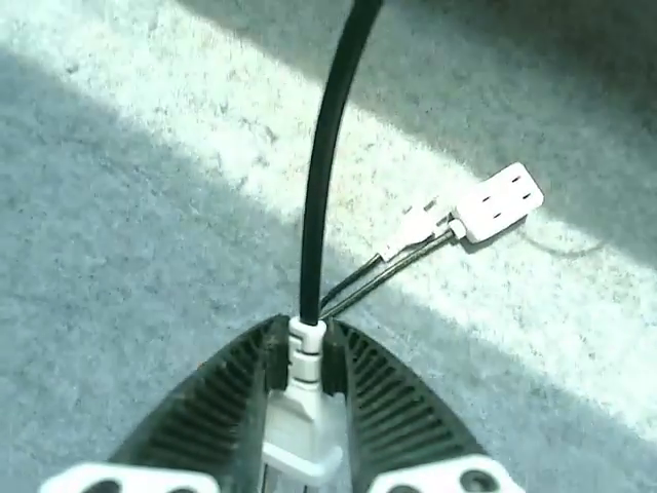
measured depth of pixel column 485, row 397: 0.29 metres
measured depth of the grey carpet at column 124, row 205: 0.29 metres
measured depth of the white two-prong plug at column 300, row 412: 0.13 metres
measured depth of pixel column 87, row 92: 0.30 metres
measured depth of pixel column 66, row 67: 0.30 metres
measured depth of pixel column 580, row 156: 0.31 metres
